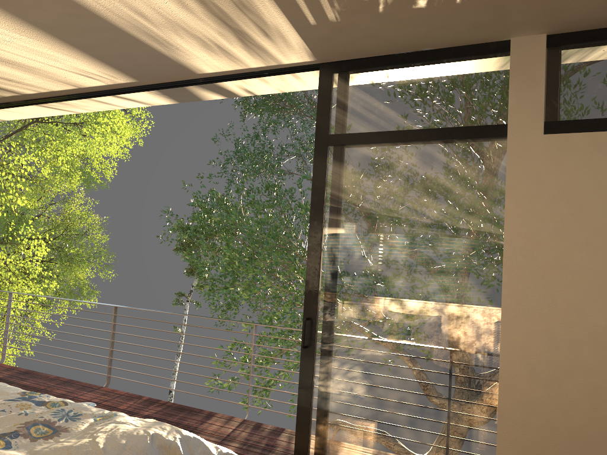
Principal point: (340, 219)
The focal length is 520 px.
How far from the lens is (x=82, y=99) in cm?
433

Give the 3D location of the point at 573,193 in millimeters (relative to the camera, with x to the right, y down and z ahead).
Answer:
(1063, -120, 2386)

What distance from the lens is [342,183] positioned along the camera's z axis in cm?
295

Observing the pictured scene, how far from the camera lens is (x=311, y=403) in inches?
114

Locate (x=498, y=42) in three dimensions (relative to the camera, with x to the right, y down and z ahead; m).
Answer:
(0.80, -0.89, 2.64)

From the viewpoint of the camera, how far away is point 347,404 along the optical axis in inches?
110

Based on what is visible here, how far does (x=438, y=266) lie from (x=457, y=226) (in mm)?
226

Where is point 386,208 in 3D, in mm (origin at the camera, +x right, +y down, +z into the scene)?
(248, -61, 2818)

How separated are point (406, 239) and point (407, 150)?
476 mm

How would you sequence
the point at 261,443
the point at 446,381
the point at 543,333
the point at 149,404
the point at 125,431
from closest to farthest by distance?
the point at 125,431, the point at 543,333, the point at 446,381, the point at 261,443, the point at 149,404

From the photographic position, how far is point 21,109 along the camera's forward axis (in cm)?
484

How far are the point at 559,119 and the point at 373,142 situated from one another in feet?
3.10

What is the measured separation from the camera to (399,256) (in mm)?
2757

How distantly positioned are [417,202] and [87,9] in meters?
1.74

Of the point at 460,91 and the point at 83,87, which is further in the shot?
the point at 83,87

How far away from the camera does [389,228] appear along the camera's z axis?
280 cm

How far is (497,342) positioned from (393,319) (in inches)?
20.9

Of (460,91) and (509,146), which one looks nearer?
(509,146)

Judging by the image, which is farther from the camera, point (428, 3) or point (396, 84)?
point (396, 84)

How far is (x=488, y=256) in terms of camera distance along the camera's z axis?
256cm

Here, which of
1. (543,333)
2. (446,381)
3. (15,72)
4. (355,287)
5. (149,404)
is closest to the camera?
(543,333)

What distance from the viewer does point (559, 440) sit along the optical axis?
2.31 meters

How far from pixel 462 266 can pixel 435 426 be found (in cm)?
80
